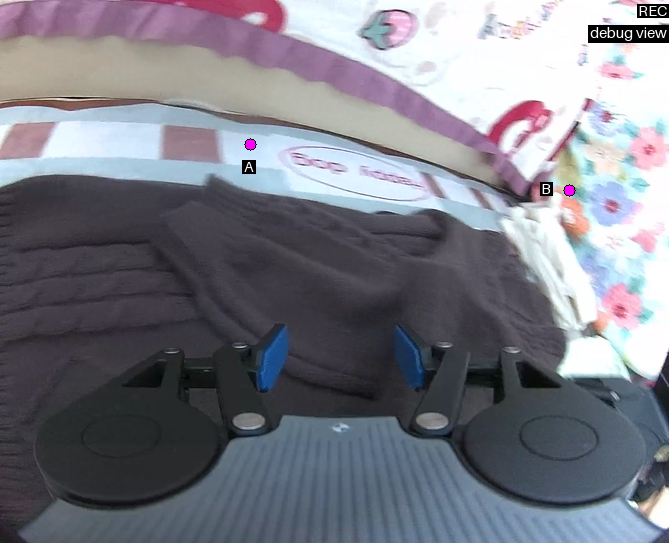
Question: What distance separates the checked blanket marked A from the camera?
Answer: 0.327 m.

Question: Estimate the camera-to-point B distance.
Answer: 0.738 m.

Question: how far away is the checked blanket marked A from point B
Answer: 0.899 m.

